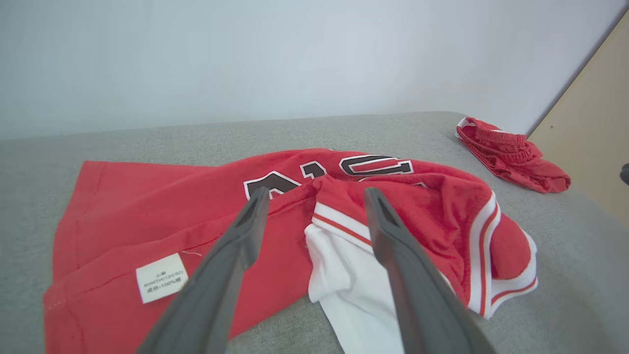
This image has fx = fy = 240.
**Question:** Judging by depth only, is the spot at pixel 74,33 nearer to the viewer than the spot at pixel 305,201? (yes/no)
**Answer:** No

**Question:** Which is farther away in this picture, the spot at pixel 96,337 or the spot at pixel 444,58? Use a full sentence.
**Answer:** Between the spot at pixel 444,58 and the spot at pixel 96,337, the one that lies farther from the camera is the spot at pixel 444,58.

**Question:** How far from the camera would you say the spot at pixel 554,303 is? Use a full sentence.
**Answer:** The z-distance from the camera to the spot at pixel 554,303 is 0.213 metres.

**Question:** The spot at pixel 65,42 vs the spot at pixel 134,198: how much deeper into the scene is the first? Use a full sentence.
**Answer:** Along the depth axis, the spot at pixel 65,42 lies beyond the spot at pixel 134,198 by 0.142 metres.

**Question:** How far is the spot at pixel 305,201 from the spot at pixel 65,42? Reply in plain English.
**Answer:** Straight-line distance, the spot at pixel 305,201 to the spot at pixel 65,42: 0.424 metres.

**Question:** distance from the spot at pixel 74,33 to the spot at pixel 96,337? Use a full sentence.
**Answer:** Going straight from the spot at pixel 74,33 to the spot at pixel 96,337 covers 0.414 metres.

